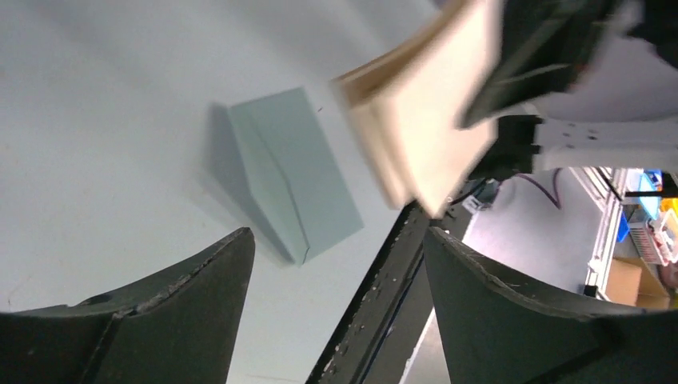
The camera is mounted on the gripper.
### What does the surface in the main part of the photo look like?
It is a plain, smooth, pale grey or white surface.

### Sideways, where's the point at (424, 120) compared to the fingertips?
Right: 4.8 cm

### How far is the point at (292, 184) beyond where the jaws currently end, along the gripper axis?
22.2 cm

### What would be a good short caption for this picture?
Gripper view of boxy objects over a pale table

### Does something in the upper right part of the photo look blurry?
Yes, a tan object and the dark parts near it look blurry.

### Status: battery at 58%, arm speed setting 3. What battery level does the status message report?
58%

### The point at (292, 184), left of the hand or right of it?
Left

